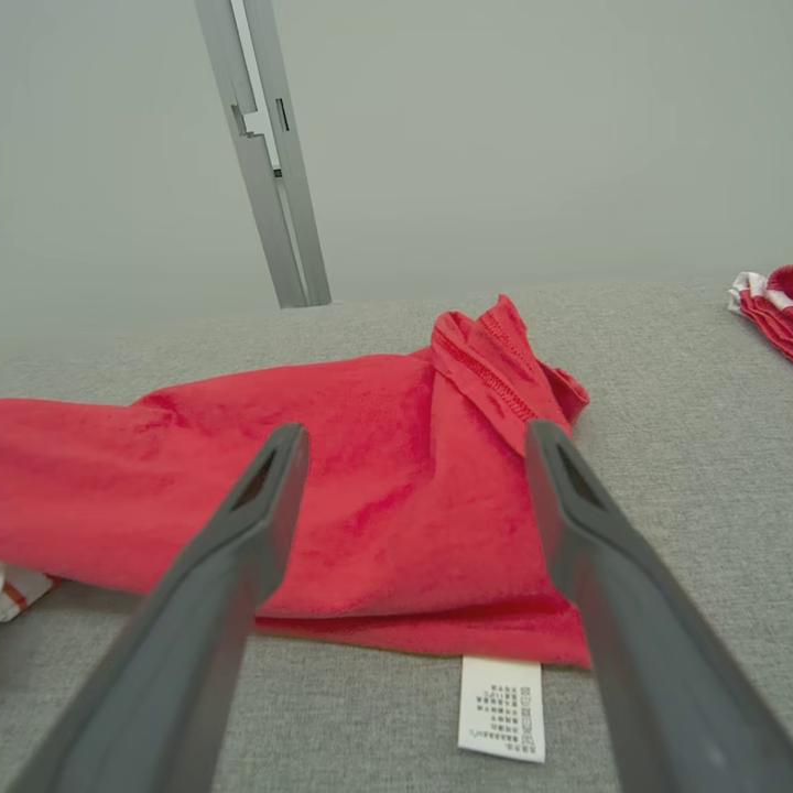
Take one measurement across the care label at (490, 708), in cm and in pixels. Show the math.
True size ≈ 2.5 cm
Opposite edges: (460, 706), (542, 712)
Size in pixels = √((542 − 460)² + (712 − 706)²) = 82 px
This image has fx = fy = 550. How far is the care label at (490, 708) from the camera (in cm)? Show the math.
Depth = focal length × true size / size in pixels = 550 × 2.5 / 82 = 16.8 cm
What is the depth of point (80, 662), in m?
0.199
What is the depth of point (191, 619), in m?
0.066
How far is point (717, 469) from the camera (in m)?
0.238
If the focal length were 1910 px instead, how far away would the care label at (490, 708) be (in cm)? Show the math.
Depth = focal length × true size / size in pixels = 1910 × 2.5 / 82 = 58.2 cm
